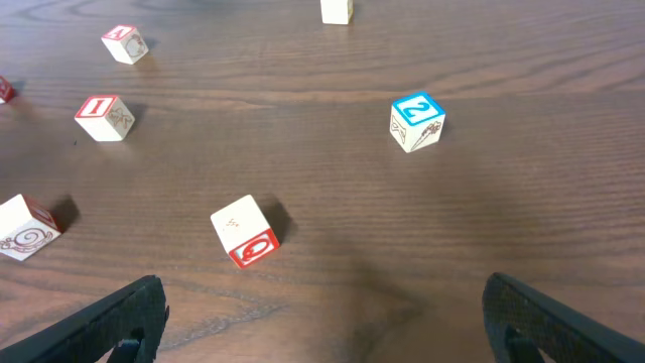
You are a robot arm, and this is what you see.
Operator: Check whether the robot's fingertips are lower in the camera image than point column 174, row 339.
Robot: No.
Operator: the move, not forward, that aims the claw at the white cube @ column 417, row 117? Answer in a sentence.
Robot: Correction is 70 mm right and 14 mm up.
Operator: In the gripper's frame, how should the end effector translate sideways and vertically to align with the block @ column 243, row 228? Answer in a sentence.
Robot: It's 48 mm left and 42 mm down in the gripper's frame.
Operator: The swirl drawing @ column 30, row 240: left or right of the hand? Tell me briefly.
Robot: My answer: left.
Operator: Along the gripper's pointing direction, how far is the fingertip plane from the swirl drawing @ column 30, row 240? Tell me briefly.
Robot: 121 mm ahead.
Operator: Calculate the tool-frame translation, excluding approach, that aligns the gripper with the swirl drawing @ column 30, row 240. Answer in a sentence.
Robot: Move 209 mm left and 65 mm down.
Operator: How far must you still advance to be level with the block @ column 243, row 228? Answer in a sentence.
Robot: The block @ column 243, row 228 is 102 mm ahead.
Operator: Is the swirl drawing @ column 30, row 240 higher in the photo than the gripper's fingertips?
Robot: Yes.
